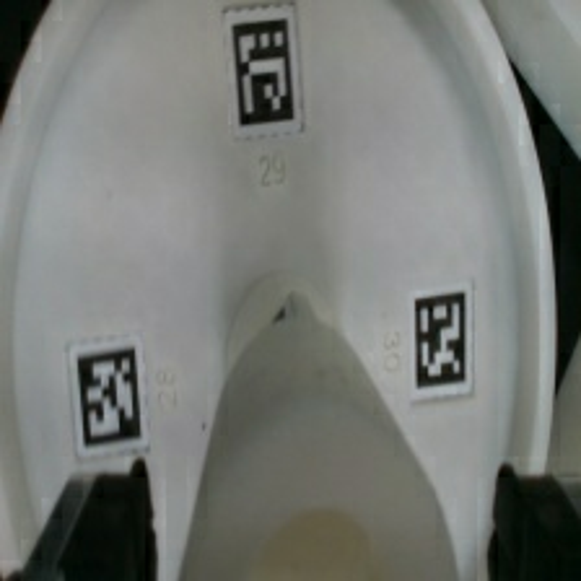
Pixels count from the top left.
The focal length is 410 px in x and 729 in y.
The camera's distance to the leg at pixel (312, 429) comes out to 6.9 cm.
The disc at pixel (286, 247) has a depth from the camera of 15.2 cm.
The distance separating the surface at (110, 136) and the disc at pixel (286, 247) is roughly 6.5 cm.
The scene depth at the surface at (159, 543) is 15.4 cm.
